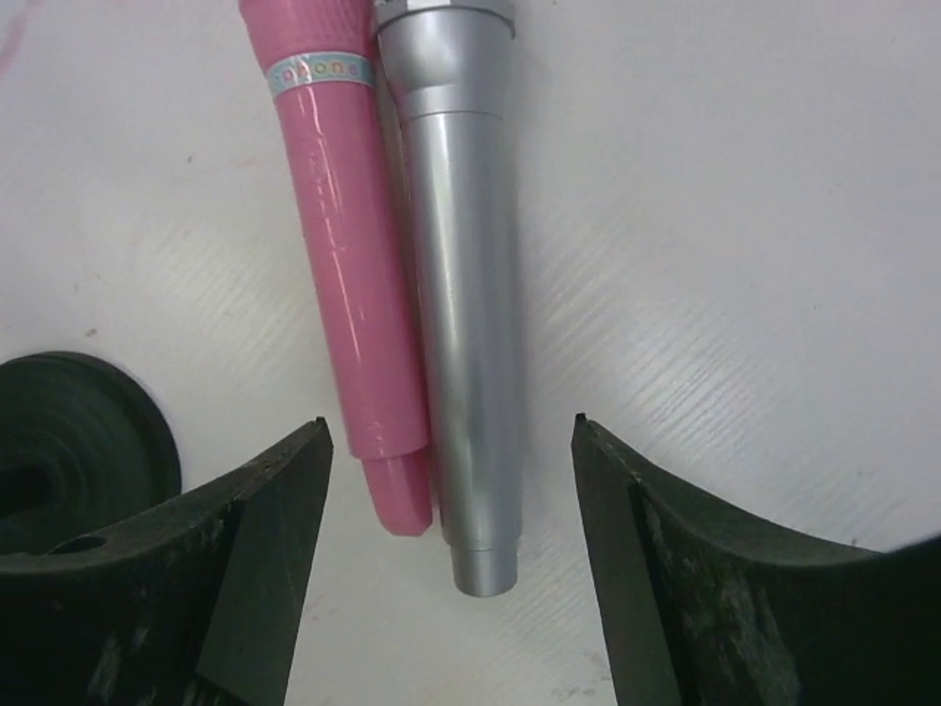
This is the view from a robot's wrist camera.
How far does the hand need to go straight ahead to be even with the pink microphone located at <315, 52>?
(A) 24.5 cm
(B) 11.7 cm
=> (B) 11.7 cm
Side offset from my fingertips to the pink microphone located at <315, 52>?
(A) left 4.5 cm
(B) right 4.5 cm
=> (A) left 4.5 cm
